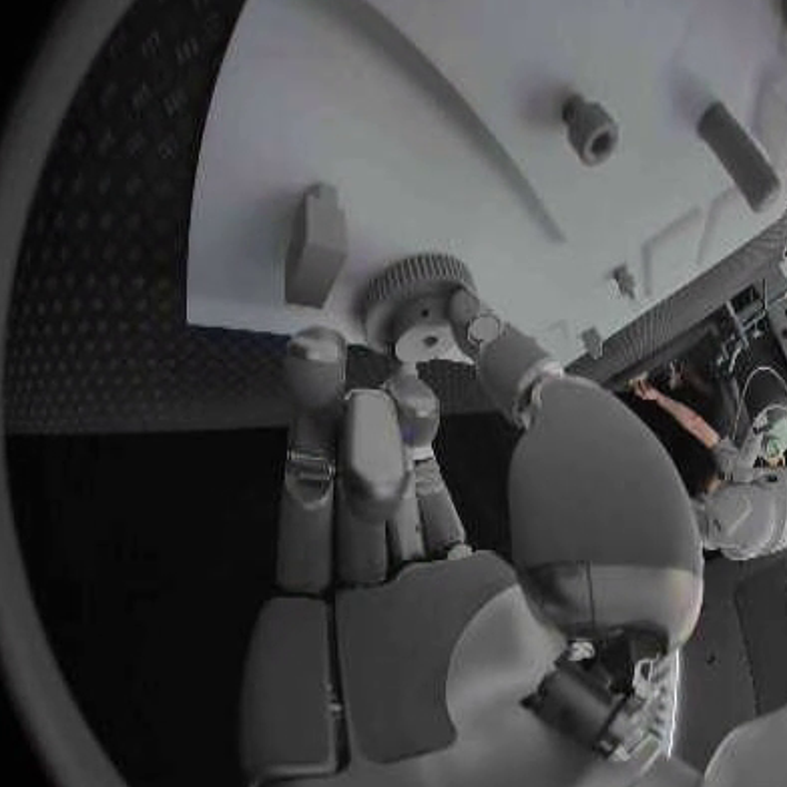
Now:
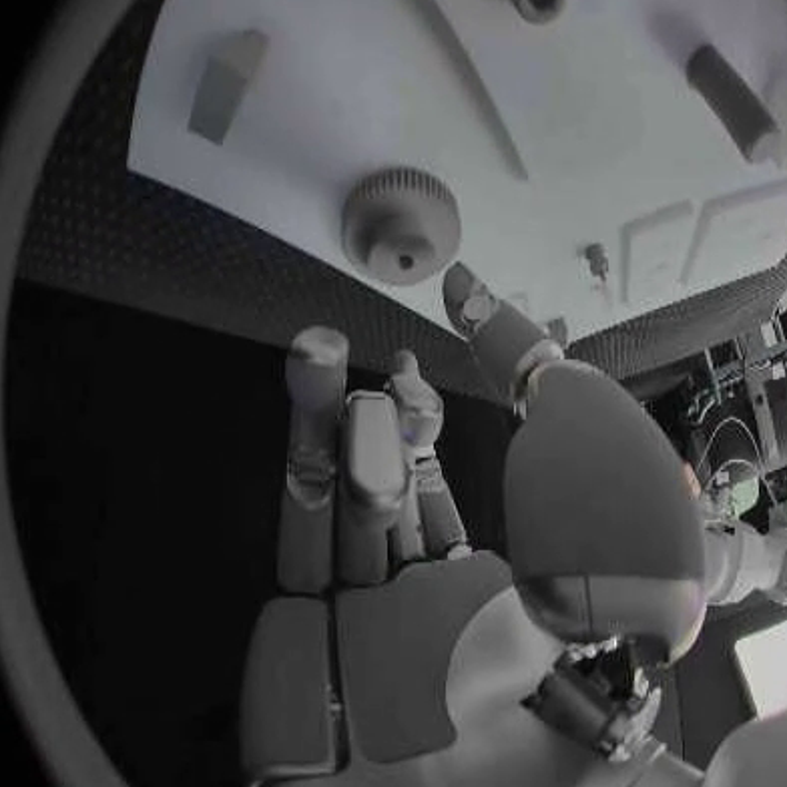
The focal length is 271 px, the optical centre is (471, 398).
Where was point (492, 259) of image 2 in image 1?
[533, 306]
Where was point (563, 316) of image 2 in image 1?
[595, 325]
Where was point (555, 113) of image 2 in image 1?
[587, 189]
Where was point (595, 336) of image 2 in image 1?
[622, 330]
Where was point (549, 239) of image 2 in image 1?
[581, 276]
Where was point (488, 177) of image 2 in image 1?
[530, 248]
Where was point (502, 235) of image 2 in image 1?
[542, 286]
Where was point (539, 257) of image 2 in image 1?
[572, 291]
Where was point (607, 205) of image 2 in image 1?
[629, 235]
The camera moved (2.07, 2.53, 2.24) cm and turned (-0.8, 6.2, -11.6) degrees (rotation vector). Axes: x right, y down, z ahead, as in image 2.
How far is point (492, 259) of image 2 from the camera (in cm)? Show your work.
In image 1: (533, 306)
Lens distortion: too large to triangulate
Depth ≈ 17.0 cm
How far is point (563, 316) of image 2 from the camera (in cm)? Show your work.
In image 1: (595, 325)
Lens distortion: too large to triangulate
Depth ≈ 26.3 cm
